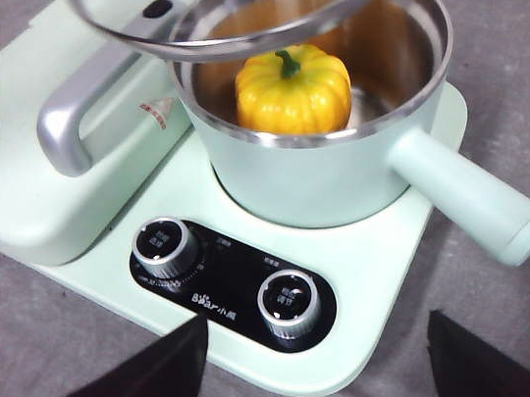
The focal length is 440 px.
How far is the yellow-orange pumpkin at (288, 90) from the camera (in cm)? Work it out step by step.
Physical span ~ 7.6 cm
Endpoints: (235, 94), (351, 86)
Span in pixels = sqrt((351 - 235)**2 + (94 - 86)**2) = 116 px
Depth = focal length * physical span / span in pixels = 440 * 7.6 / 116 = 28.8 cm
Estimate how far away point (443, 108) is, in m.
0.330
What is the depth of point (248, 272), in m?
0.267
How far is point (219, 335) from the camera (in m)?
0.250
